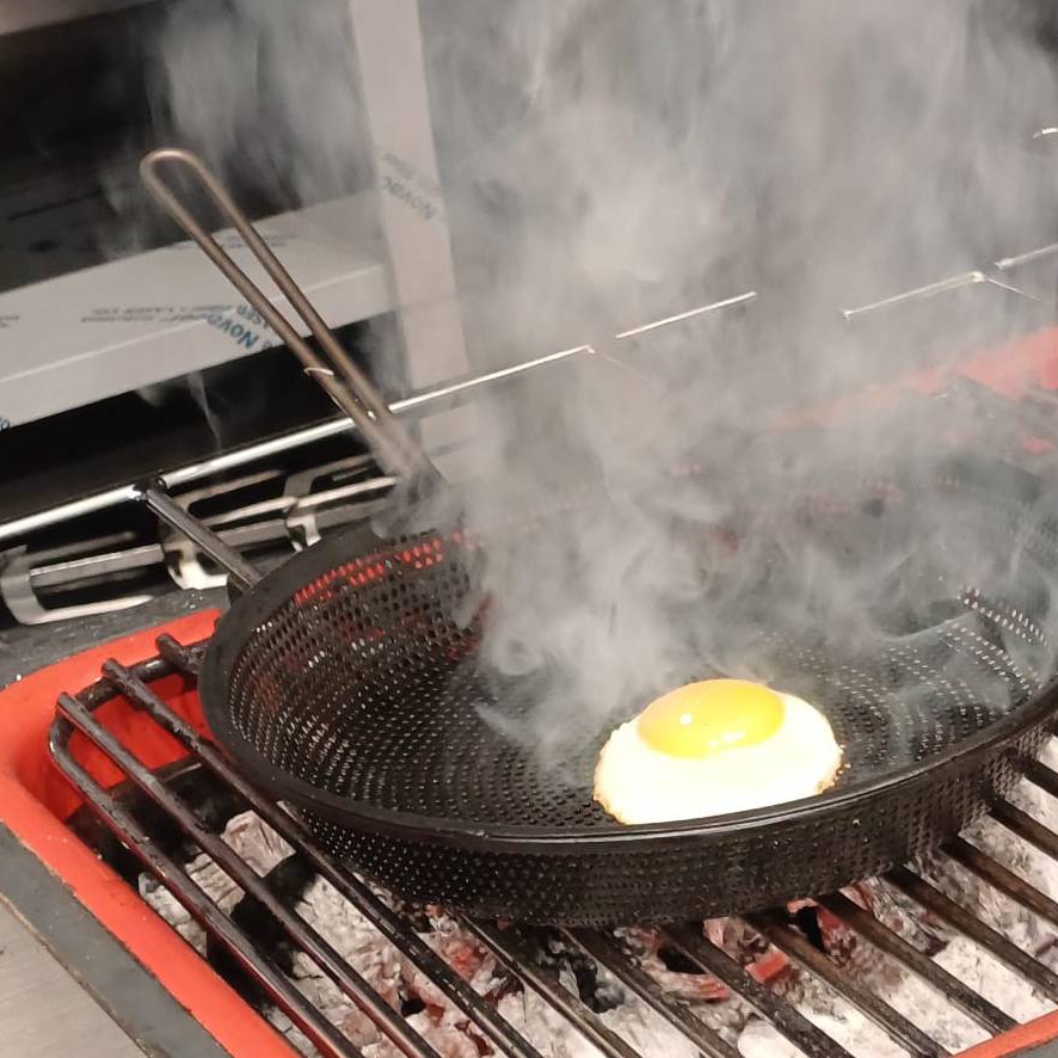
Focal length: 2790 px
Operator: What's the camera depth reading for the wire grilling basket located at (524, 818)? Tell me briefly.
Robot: 94.1 centimeters.
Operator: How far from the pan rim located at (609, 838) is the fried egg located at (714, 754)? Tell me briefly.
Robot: My estimate is 11.5 centimeters.
